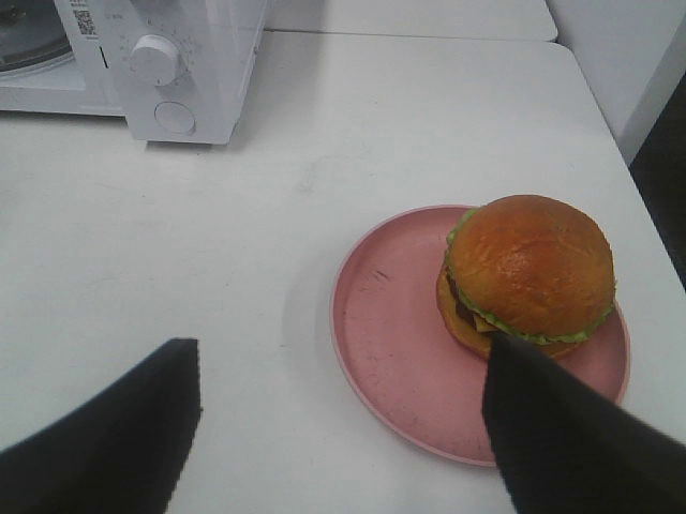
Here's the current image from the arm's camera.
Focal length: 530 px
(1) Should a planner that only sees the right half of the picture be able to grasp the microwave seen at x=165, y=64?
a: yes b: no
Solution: b
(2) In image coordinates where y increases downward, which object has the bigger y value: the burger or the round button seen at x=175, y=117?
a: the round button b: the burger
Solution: b
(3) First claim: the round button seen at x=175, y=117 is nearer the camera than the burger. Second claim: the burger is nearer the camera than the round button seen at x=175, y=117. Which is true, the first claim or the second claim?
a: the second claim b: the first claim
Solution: a
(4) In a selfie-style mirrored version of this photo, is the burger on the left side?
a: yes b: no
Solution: a
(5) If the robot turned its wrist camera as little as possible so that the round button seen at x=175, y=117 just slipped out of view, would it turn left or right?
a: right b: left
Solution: a
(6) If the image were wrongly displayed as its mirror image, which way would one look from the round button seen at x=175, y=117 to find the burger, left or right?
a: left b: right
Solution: a
